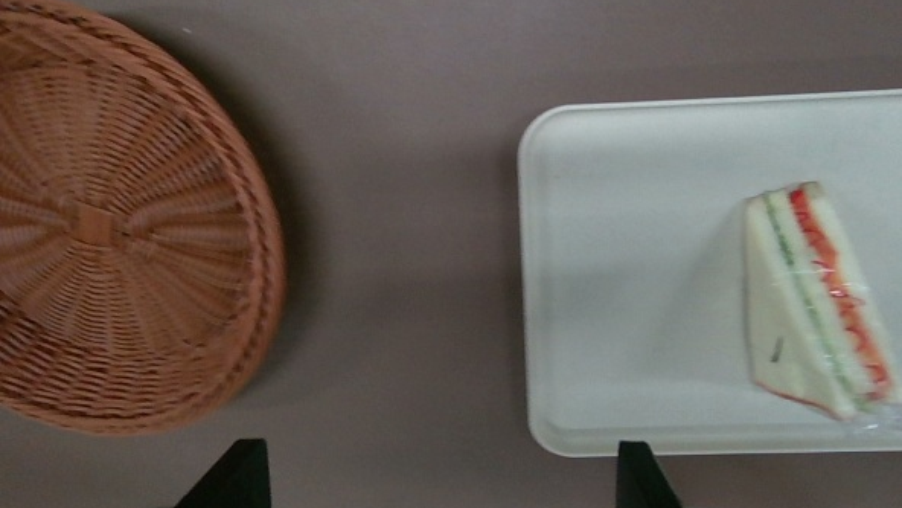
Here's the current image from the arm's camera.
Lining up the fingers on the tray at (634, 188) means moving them 4.3 inches right and 2.3 inches up.
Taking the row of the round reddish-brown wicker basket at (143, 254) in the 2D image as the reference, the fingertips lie below it.
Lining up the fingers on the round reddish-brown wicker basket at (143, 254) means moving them 9.3 inches left and 0.5 inches up.
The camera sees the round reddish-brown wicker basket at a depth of 16.6 inches.
